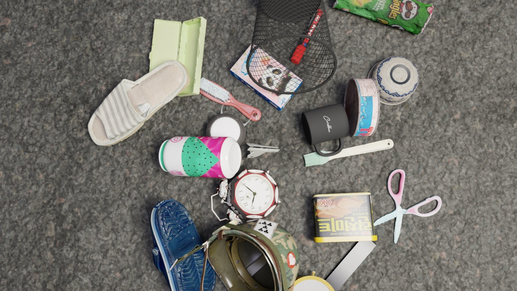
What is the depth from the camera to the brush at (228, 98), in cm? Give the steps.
Edges: (200, 84), (261, 116)
Actual size across the view ≈ 16.2 cm
Apparent size = √((261 − 200)² + (116 − 84)²) = 69 px
Focal length ≈ 370 px
Distance = focal length × actual size / apparent size = 370 × 16.2 / 69 = 86.9 cm
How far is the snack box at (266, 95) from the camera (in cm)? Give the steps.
Edges: (238, 59), (289, 100)
Actual size across the view ≈ 15.6 cm
Apparent size = √((289 − 238)² + (100 − 59)²) = 65 px
Distance = focal length × actual size / apparent size = 370 × 15.6 / 65 = 88.8 cm
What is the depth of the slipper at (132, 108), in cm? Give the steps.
Edges: (92, 140), (180, 62)
Actual size across the view ≈ 26.7 cm
Apparent size = √((180 − 92)² + (140 − 62)²) = 118 px
Distance = focal length × actual size / apparent size = 370 × 26.7 / 118 = 83.7 cm
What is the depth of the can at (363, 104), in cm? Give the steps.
Edges: (360, 78), (360, 136)
Actual size across the view ≈ 12.9 cm
Apparent size = 136 − 78 = 58 px
Distance = focal length × actual size / apparent size = 370 × 12.9 / 58 = 82.3 cm
